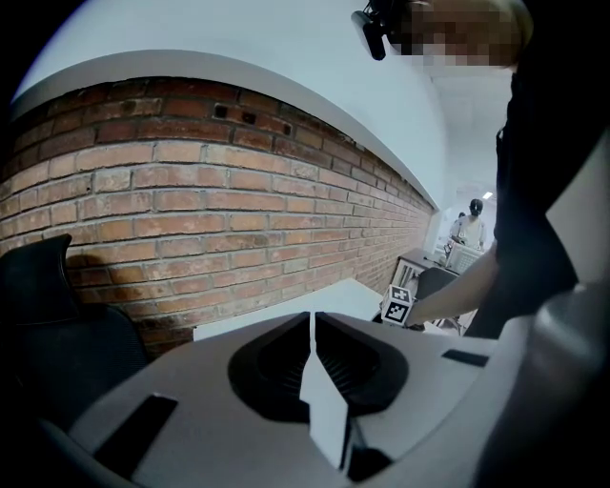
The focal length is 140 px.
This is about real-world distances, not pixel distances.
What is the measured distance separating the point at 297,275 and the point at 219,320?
341 millimetres

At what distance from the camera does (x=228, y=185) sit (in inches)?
13.34

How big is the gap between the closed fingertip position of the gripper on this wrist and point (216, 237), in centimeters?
36.6

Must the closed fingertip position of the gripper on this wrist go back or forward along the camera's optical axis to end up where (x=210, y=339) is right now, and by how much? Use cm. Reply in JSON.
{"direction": "back", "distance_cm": 3.8}

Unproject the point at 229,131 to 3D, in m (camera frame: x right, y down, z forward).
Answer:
(-0.201, -0.290, 0.289)

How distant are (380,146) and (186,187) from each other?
0.672 m

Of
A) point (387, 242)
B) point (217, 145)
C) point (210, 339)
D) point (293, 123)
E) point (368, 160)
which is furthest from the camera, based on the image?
point (387, 242)

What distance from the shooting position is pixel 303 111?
0.376m

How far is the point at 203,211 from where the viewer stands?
0.321m

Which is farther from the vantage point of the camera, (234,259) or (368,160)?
(368,160)

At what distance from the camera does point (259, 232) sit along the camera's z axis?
43.4 cm

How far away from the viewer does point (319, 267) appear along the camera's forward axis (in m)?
0.652

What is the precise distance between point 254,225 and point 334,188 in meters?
0.352

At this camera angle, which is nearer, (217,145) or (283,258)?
(217,145)

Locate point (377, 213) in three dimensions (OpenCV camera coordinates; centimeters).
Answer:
(44.3, -19.0, 83.9)

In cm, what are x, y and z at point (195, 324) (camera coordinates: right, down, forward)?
(-37.1, 27.2, 37.2)

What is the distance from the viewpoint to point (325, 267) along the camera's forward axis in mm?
680

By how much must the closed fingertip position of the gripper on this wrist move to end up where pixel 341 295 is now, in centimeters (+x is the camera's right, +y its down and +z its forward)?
(16.1, 20.5, 56.0)

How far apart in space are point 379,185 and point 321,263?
575 millimetres

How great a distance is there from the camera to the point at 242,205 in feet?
1.242

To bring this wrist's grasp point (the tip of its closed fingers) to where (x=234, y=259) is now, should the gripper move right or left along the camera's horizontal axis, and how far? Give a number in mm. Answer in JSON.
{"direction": "left", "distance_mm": 227}

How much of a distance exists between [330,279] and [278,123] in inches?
27.57

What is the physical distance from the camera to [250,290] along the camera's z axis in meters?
0.469

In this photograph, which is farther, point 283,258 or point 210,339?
point 283,258

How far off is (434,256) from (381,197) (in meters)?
1.411

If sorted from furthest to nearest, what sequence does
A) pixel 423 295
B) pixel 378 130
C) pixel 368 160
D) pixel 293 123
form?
pixel 423 295
pixel 368 160
pixel 378 130
pixel 293 123

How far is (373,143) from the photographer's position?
472mm
